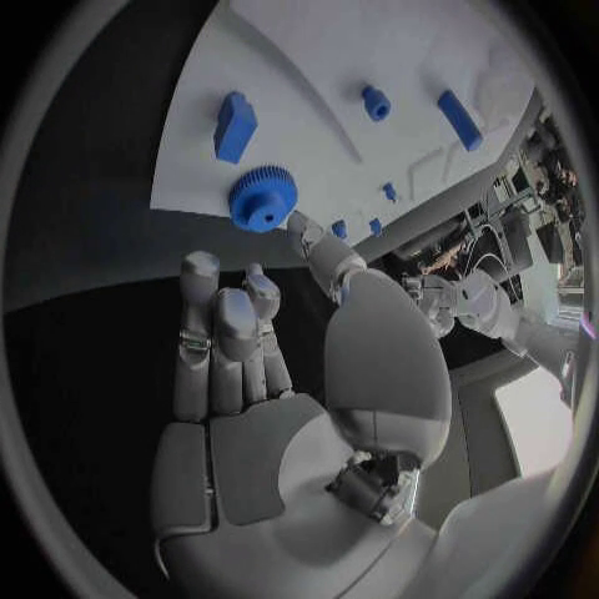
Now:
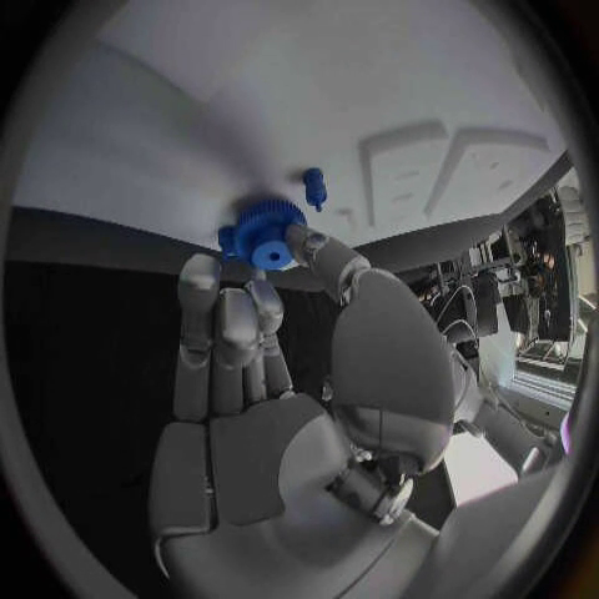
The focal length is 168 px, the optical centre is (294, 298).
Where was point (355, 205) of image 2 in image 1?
[403, 192]
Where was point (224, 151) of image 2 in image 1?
[357, 183]
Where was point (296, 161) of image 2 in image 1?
[382, 182]
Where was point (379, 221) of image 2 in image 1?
[416, 197]
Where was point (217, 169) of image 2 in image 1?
[351, 191]
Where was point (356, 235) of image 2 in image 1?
[402, 208]
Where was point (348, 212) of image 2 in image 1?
[399, 197]
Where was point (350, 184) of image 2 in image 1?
[402, 184]
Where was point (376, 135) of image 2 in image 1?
[414, 163]
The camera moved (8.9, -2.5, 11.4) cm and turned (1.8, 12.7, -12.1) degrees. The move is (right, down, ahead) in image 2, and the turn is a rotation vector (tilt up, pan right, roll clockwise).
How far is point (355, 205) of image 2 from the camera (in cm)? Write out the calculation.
Same point in image 1: (403, 192)
Lens distortion: too large to triangulate
Estimated depth ~ 13.6 cm
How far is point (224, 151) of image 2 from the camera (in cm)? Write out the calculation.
Same point in image 1: (357, 183)
Lens distortion: too large to triangulate
Estimated depth ~ 6.9 cm
